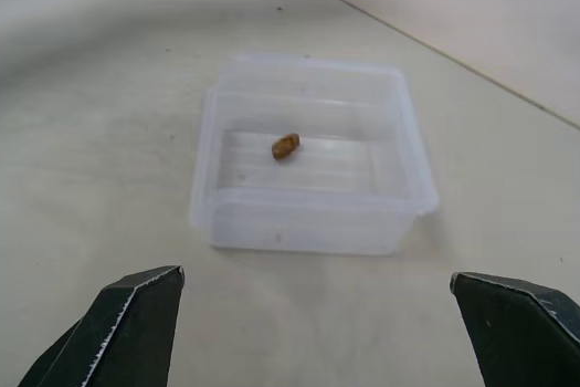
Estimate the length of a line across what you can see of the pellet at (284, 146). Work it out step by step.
Physical size ≈ 2.1 cm
Opposite edges: (273, 158), (298, 133)
Size in the image = √((298 - 273)² + (158 - 133)²) = 35 px
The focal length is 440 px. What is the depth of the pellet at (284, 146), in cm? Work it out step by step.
Depth = focal length × physical size / size in the image = 440 × 2.1 / 35 = 26.4 cm
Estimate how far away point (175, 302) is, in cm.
9.8
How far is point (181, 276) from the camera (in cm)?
10.5
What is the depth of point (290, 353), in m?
0.182
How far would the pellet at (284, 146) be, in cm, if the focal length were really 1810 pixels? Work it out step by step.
Depth = focal length × physical size / size in the image = 1810 × 2.1 / 35 = 108.6 cm
